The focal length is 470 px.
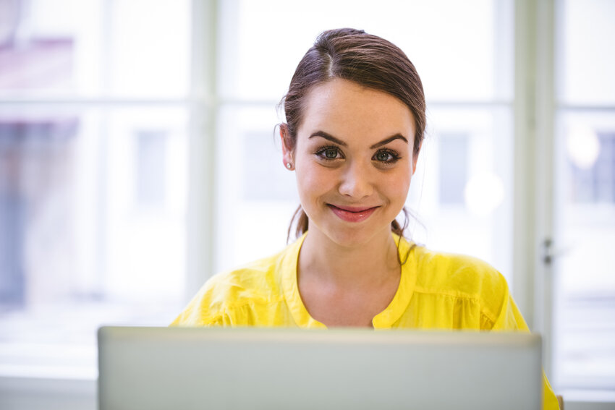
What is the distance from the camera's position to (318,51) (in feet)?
3.78

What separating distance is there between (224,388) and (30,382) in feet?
7.79

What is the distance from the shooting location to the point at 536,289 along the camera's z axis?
2250 mm

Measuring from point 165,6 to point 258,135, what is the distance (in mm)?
828

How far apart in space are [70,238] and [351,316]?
76.7 inches

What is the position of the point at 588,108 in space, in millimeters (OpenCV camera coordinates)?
(1373, -470, 2277)

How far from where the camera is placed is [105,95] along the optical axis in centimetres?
245

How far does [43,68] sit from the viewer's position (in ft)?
8.21

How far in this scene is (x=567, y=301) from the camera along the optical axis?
2311 millimetres

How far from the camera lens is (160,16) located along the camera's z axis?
2.44 meters

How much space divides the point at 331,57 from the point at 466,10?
5.18ft

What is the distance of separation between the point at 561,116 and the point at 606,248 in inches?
27.1

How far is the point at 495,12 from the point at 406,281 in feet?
5.93

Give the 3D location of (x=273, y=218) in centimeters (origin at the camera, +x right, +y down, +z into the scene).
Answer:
(-18, 7, 247)

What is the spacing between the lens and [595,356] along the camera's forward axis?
2.30 meters

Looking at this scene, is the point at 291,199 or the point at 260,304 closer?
the point at 260,304

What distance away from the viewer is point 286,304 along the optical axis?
1.14 metres

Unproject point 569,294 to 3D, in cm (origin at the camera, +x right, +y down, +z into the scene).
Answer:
(130, 44, 231)

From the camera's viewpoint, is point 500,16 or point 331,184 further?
point 500,16

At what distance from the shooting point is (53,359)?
2459 mm
